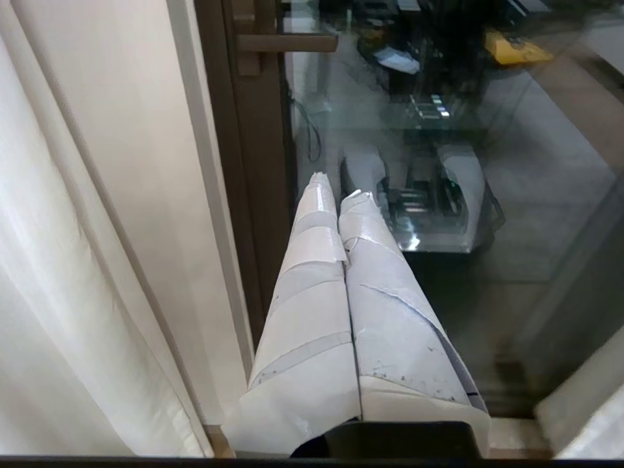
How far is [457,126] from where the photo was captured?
0.611 metres

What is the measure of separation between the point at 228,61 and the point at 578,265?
28.61 inches

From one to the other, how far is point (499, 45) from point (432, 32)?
0.087 m

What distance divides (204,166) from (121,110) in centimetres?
11.8

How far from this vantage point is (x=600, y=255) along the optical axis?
781 millimetres

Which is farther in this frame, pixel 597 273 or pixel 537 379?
pixel 537 379

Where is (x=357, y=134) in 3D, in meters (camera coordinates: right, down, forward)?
(0.068, -0.145, 0.626)

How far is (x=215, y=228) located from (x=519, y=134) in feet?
1.527

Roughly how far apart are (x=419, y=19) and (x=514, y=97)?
0.175 m

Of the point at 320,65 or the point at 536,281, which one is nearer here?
the point at 320,65

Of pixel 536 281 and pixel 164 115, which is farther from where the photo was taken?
pixel 536 281

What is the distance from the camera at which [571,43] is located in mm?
525

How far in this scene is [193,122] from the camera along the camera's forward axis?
0.501 m

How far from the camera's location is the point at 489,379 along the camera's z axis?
3.701 ft

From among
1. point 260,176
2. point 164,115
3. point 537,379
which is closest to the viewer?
point 164,115

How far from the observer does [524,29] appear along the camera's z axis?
0.516 meters

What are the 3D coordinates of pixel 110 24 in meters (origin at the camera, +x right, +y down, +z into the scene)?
(-0.203, -0.211, 0.417)

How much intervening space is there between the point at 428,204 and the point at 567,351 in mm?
624

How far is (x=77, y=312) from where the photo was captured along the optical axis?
52.5 centimetres

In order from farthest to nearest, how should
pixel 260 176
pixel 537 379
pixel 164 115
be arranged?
pixel 537 379
pixel 260 176
pixel 164 115

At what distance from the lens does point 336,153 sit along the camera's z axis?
25.48 inches

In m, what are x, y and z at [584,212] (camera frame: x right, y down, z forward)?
(0.454, -0.035, 0.702)

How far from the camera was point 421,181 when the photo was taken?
67.9 cm
